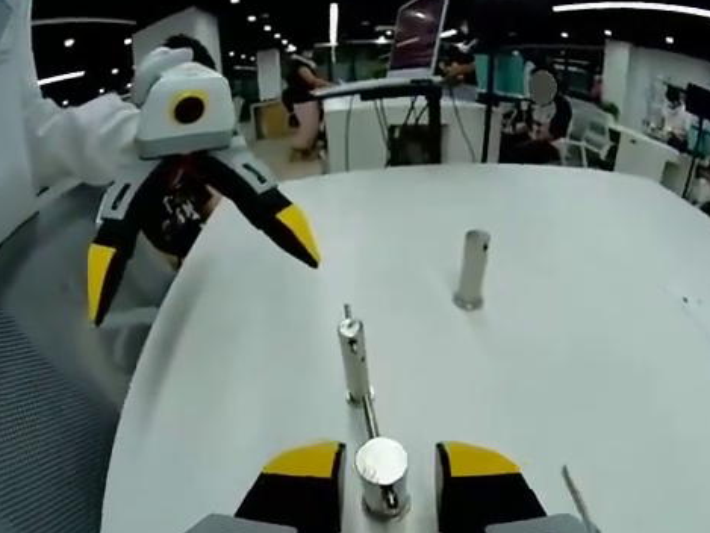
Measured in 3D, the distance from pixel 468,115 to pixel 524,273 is 183.5 cm.
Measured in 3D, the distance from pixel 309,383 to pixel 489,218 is 31.8 cm.
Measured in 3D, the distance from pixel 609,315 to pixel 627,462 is 15.0 cm.
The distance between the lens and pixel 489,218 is 39.7 cm.
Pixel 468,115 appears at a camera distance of 176.5 cm.
